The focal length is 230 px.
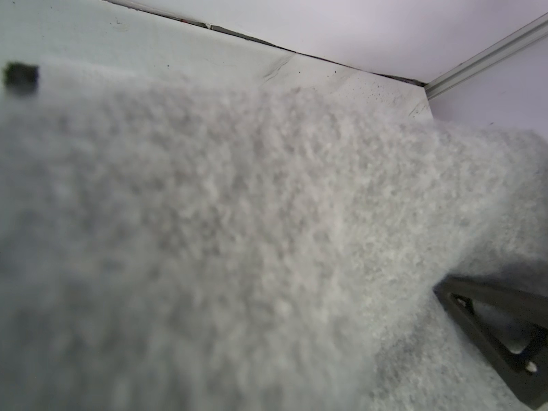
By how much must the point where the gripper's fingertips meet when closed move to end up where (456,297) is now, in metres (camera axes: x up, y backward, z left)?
(-0.013, -0.078, -0.136)

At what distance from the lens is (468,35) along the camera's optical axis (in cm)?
39.2

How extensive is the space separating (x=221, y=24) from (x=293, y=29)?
85 millimetres

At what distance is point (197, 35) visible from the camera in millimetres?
228

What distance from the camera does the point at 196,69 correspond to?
22.1 centimetres

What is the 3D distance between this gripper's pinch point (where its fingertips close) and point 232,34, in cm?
28.2

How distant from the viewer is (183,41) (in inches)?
8.60

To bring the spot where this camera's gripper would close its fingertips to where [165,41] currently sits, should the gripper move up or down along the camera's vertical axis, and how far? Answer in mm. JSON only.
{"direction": "up", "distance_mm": 193}

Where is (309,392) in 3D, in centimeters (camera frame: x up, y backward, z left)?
(-4.6, -6.2, -0.9)

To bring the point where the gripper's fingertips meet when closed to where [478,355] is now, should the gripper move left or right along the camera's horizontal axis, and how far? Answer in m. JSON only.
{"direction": "right", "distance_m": 0.151}

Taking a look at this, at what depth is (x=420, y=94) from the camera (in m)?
0.524

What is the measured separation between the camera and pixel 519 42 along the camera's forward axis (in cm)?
43.6

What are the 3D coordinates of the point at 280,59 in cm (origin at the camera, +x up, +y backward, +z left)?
(17.3, -29.0, -0.7)

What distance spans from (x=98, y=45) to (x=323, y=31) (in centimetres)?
24.4

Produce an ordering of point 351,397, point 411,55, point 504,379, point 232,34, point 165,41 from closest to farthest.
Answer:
point 351,397
point 504,379
point 165,41
point 232,34
point 411,55

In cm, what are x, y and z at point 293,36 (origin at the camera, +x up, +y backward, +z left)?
(19.4, -28.0, -2.3)

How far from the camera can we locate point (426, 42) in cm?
37.5

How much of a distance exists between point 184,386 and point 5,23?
0.239 meters

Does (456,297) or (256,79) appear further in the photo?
(256,79)

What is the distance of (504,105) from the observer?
0.482m

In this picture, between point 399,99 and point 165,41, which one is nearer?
point 165,41

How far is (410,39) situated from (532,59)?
28.6cm

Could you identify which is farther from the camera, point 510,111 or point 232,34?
point 510,111

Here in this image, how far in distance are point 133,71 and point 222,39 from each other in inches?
4.17

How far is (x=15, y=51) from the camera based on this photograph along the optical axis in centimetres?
14.5

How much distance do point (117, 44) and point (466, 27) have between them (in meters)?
0.490

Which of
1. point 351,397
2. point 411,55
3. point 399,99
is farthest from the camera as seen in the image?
point 399,99
